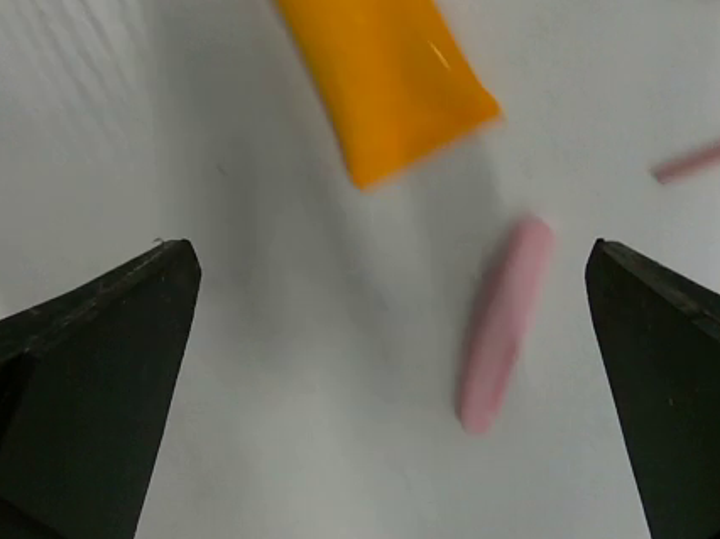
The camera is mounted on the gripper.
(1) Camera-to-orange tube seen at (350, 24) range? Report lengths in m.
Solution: 0.172 meters
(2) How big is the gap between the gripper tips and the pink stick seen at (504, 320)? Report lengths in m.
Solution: 0.081 meters
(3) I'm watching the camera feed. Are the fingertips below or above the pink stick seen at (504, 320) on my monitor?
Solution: above
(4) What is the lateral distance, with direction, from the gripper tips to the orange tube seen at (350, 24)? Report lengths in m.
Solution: left: 0.012 meters
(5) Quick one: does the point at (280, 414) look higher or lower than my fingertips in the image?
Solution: lower
